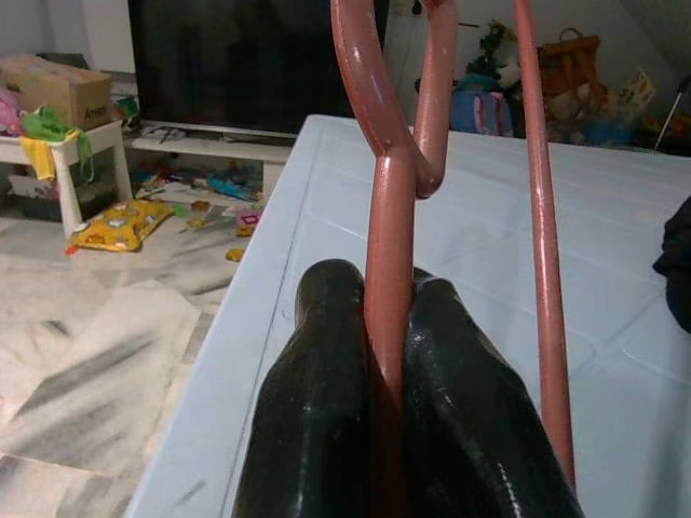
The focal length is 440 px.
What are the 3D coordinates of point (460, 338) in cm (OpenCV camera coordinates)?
(1.7, 1.2, 6.5)

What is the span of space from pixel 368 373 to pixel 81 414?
125.5 centimetres

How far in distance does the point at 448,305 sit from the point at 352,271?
0.93 inches

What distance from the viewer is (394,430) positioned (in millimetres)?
67

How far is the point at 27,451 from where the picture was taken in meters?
0.973

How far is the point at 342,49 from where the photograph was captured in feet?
0.287

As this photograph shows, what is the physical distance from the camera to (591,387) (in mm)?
221

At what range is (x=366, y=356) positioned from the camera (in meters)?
0.069

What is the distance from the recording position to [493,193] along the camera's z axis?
1.624 ft

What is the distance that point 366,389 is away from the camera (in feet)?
0.203

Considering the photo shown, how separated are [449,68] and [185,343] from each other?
53.80 inches

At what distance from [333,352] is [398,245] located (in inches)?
1.01

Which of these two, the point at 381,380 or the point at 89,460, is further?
the point at 89,460

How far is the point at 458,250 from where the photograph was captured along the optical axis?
351 millimetres

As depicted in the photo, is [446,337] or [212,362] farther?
[212,362]

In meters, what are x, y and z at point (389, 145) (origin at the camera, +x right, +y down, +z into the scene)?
(0.008, -0.023, 0.088)

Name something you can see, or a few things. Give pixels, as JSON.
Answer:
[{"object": "hanger", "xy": [390, 227]}]

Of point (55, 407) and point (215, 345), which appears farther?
point (55, 407)
